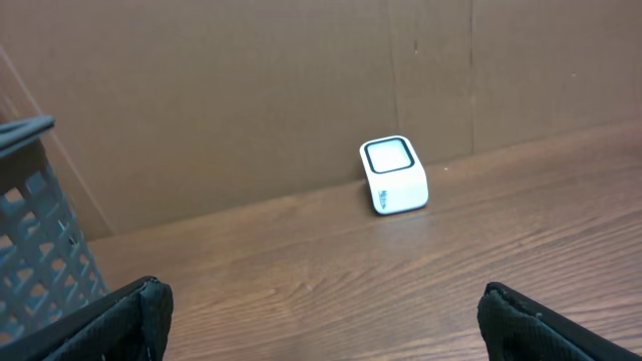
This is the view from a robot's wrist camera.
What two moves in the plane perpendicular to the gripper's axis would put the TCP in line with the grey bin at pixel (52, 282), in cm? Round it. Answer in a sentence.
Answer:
To line the gripper up with the grey bin at pixel (52, 282) in its own frame, it should move 23 cm to the left and 12 cm down.
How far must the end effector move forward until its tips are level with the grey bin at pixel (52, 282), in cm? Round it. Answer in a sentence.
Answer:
The along-axis distance from the fingertips to the grey bin at pixel (52, 282) works out to 13 cm.
